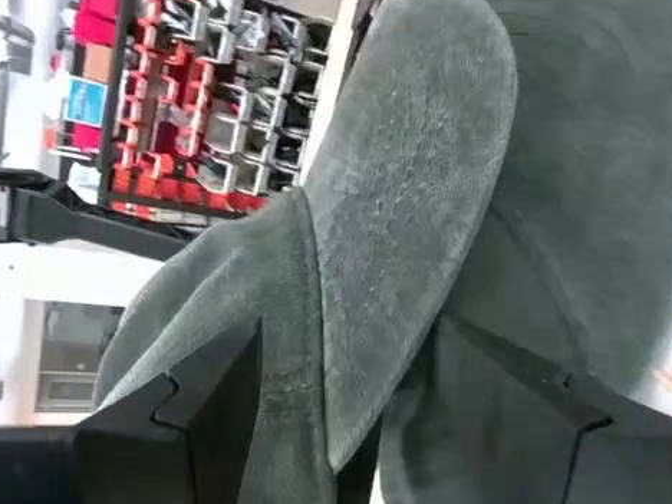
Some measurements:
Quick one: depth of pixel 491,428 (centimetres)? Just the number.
8.1
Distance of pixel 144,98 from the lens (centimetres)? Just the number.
196.4
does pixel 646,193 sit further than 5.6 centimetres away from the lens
Yes.
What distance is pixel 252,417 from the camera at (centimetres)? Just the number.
9.1
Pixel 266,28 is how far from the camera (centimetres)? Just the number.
199.1
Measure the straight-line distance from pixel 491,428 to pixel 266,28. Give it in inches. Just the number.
85.9
